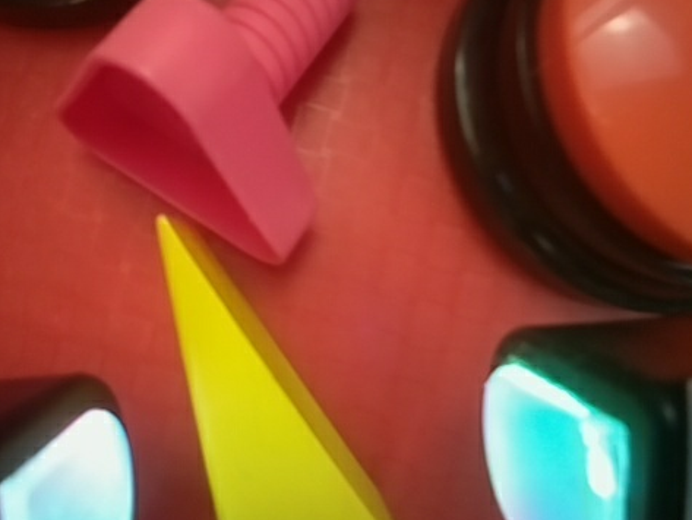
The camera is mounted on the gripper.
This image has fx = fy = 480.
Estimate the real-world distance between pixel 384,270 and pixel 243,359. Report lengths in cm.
I'd say 4.0cm.

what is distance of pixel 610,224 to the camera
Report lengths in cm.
That's 8.1cm.

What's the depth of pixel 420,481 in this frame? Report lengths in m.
It's about 0.098m away.

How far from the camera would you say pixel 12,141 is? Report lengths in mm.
Roughly 90mm from the viewpoint.

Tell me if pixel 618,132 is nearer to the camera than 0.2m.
yes

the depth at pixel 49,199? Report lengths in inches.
The depth is 3.6in.

